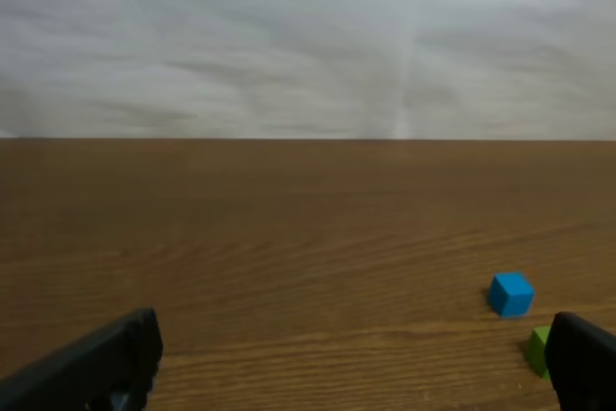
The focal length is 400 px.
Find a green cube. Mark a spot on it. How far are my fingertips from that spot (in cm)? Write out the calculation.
Where the fingertips would meet: at (349, 337), depth ≈ 9.6 cm
Green cube: at (533, 355), depth ≈ 31.2 cm
Ahead = object depth - fingertip depth = 31.2 - 9.6 = 21.6 cm
Right of the fingertips ≈ 14.4 cm
Down from the fingertips ≈ 9.5 cm
Straight-line distance = √(ahead² + right² + down²) = √(21.6² + 14.4² + 9.5²) = 27.6 cm
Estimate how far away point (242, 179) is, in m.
0.515
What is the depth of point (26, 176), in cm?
46.6
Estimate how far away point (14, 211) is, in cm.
40.8
